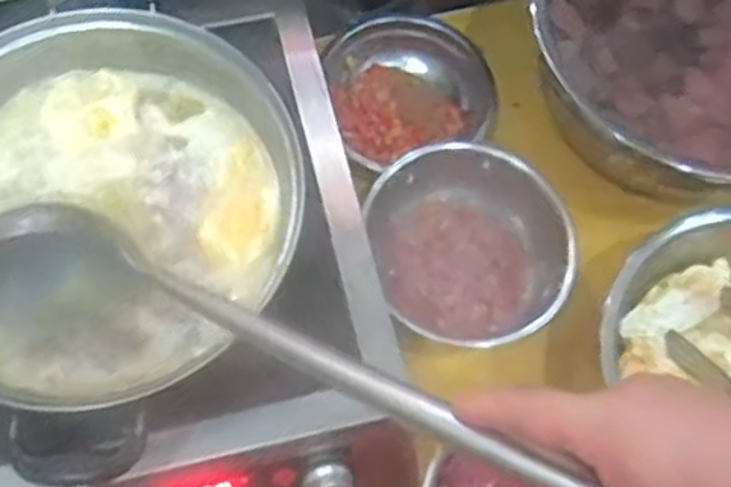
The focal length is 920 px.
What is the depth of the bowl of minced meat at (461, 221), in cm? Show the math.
Opposite edges: (369, 244), (577, 244)
Actual span ~ 17.3 cm
Span in pixels = 577 - 369 = 208 px
Depth = focal length * actual span / span in pixels = 920 * 17.3 / 208 = 76.5 cm
